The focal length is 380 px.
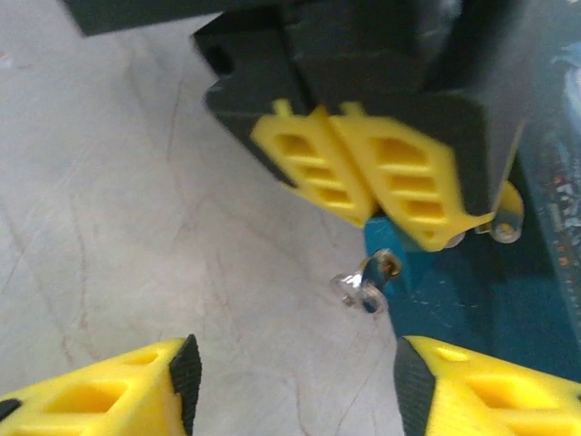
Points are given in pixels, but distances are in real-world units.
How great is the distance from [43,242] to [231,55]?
82mm

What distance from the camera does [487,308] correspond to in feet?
0.425

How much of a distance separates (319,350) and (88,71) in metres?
0.129

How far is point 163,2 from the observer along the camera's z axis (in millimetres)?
58

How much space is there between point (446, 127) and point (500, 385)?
5.0 cm

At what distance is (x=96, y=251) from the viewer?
0.381 feet

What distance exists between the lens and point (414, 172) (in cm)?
7.2

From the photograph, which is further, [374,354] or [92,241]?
[374,354]

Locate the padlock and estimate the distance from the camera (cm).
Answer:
(374,277), 10.6 cm

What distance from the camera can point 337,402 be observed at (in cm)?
15.1

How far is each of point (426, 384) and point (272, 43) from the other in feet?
0.237

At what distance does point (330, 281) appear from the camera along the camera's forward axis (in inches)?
6.19

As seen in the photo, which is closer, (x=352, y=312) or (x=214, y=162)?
(x=214, y=162)

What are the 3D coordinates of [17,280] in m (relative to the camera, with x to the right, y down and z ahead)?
(-0.075, 0.017, 0.105)

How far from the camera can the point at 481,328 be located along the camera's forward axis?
0.133 metres

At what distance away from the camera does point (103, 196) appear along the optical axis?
0.120m

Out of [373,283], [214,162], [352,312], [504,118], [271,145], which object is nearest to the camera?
[504,118]

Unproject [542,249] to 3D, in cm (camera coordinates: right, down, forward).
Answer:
(7.2, 0.9, 10.9)
